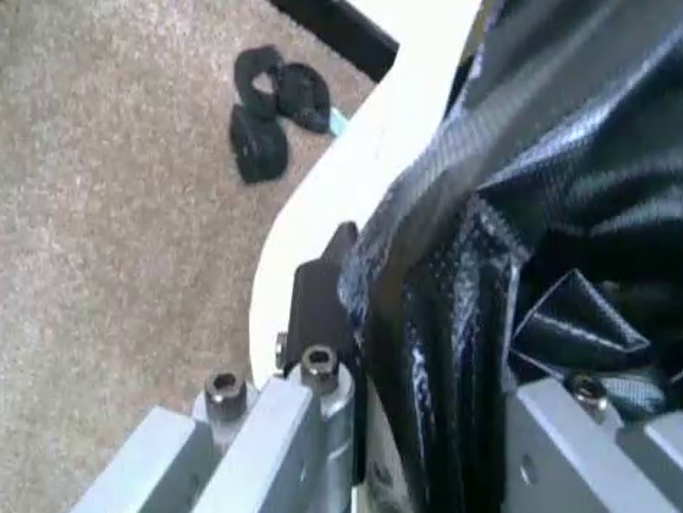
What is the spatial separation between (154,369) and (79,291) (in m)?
0.07

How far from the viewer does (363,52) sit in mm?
540

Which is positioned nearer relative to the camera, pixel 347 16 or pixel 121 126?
pixel 121 126

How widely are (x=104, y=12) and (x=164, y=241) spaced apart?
0.17m

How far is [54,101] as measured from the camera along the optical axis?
14.85 inches

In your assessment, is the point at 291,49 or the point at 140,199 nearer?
the point at 140,199

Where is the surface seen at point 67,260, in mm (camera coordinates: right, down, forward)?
(-215, 2, 360)

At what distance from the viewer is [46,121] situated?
0.37 m

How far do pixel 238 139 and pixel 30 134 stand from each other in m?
0.17

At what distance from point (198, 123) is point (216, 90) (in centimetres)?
3.5

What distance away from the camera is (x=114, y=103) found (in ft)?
1.32

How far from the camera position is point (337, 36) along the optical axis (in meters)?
0.53

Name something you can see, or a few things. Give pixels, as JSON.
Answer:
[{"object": "bag", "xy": [594, 192]}]

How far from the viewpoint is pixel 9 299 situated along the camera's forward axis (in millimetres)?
333

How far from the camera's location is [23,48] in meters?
0.37

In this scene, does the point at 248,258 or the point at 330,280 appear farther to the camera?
the point at 248,258

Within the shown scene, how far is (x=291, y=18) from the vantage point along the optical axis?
0.52 meters

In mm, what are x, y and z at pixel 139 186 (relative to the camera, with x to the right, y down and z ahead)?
(-176, -45, 401)
